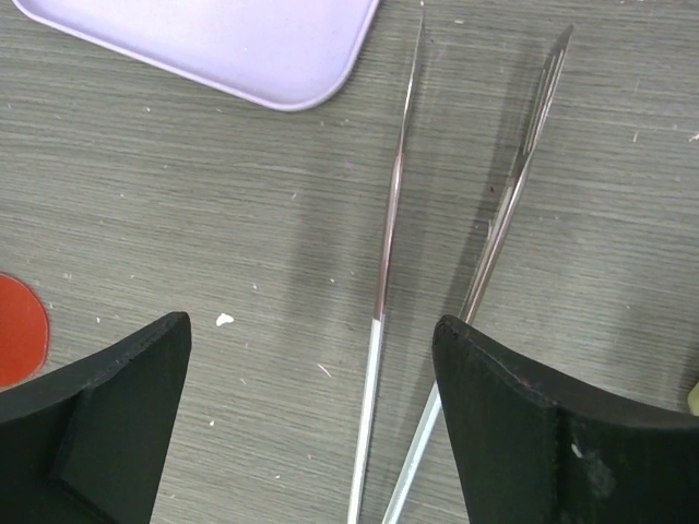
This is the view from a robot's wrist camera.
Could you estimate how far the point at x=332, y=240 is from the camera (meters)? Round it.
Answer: Roughly 0.26 metres.
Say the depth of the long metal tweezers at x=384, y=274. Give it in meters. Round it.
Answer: Roughly 0.26 metres.
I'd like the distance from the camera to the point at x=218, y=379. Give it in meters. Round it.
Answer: Roughly 0.27 metres.
